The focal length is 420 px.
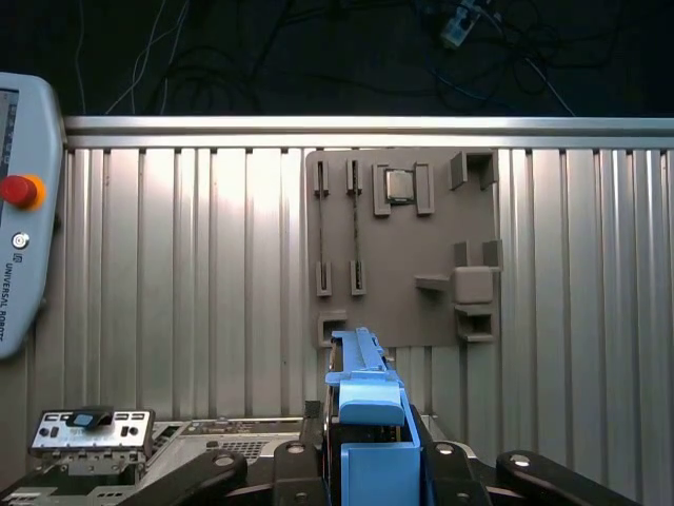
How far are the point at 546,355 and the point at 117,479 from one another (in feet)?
1.423

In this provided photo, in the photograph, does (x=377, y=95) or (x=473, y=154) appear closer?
(x=473, y=154)

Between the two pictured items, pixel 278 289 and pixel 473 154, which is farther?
pixel 278 289

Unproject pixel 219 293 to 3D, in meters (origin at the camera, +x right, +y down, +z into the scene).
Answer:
(-0.130, 0.038, 0.459)

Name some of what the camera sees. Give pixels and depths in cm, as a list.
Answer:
- table [212, 263]: 46.1 cm

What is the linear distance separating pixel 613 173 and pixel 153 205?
525 millimetres

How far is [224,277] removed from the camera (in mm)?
460

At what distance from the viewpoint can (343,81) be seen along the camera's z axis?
128.9 centimetres

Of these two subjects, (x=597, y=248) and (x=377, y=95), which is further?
(x=377, y=95)

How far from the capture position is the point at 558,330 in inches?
18.30

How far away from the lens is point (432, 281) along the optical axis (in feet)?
1.276

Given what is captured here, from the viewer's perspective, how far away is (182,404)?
45.4 cm

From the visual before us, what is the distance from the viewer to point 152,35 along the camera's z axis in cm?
128.9

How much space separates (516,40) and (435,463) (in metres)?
1.509

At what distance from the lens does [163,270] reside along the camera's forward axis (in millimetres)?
459

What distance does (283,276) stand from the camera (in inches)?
18.17

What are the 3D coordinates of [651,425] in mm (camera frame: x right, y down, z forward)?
(353, 187, 463)

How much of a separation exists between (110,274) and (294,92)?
99.2 centimetres
